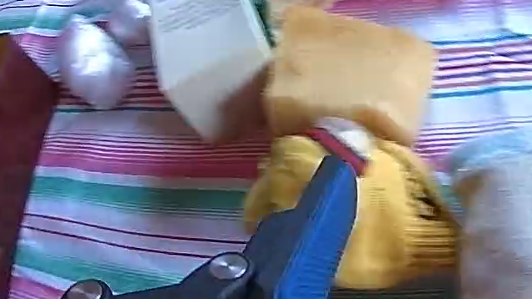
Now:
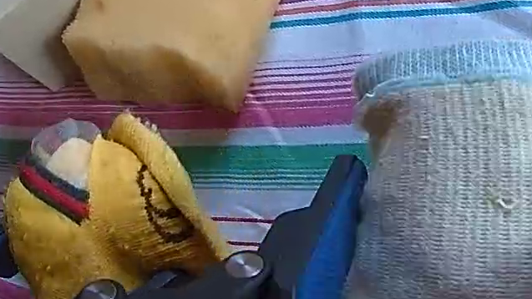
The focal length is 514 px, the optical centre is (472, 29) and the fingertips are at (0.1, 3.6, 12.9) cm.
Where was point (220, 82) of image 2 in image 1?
[406, 135]
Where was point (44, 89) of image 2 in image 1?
[198, 145]
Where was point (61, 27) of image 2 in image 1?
[250, 88]
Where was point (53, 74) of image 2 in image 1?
[218, 130]
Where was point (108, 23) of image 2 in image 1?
[309, 86]
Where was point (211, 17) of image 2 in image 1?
[398, 85]
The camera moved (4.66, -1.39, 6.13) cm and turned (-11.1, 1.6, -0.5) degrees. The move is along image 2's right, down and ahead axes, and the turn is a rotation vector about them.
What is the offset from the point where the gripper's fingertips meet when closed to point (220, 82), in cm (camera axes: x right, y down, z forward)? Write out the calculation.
In image 1: (406, 135)
Lens distortion: too large to triangulate
Depth by eye ≈ 14.8 cm
Right of the camera ≈ -8.0 cm
Down from the camera ≈ 1.7 cm
Offset = (right, down, depth) - fingertips = (-8.0, 1.7, 14.8) - (0.1, 3.6, 12.9) = (-8.1, -1.9, 1.9) cm
Between the fingers? no
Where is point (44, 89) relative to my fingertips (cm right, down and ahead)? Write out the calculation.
In image 1: (198, 145)
Lens distortion: too large to triangulate
Depth by eye ≈ 16.8 cm
Right of the camera ≈ -19.0 cm
Down from the camera ≈ 2.7 cm
Offset = (right, down, depth) - fingertips = (-19.0, 2.7, 16.8) - (0.1, 3.6, 12.9) = (-19.1, -0.9, 3.9) cm
Between the fingers? no
